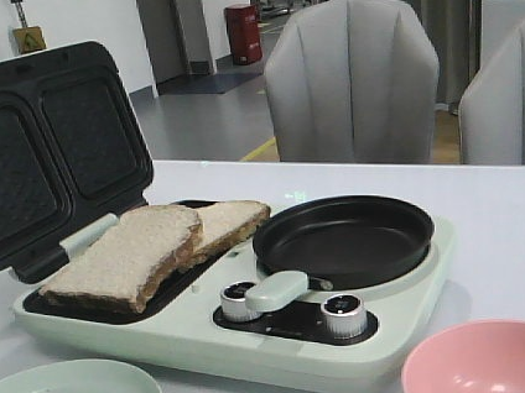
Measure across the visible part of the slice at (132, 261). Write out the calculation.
True size: about 13.2 cm
Edges: (84, 305), (191, 210)
Apparent size = sqrt((191 - 84)^2 + (305 - 210)^2) = 143 px
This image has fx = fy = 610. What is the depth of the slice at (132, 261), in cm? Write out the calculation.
Depth = focal length * true size / apparent size = 610 * 13.2 / 143 = 56.3 cm
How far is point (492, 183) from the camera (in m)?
0.833
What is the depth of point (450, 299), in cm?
57.8
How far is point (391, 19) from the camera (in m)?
1.700
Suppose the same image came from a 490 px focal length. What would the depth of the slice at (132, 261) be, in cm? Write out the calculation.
Depth = focal length * true size / apparent size = 490 * 13.2 / 143 = 45.2 cm
